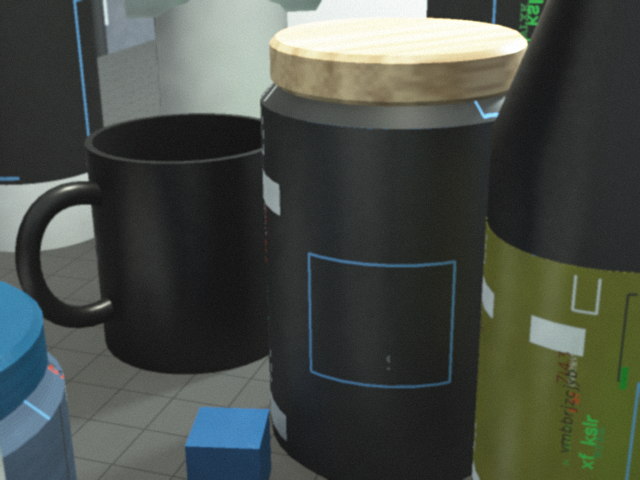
- camera depth of the jar at 379,239 (cm): 27.8
- deeper of the block at 229,445 and the mug at 167,242: mug
- nearest to cam (the spot at pixel 565,394|the spot at pixel 444,58): spot at pixel 565,394
- the spot at pixel 35,179 observed depth (cm): 51.9
- depth diff the spot at pixel 200,130 - the spot at pixel 481,165 (cm): 16.7
- the spot at pixel 140,445 depth (from camera) (cm): 34.6
- the spot at pixel 567,87 depth (cm): 20.0
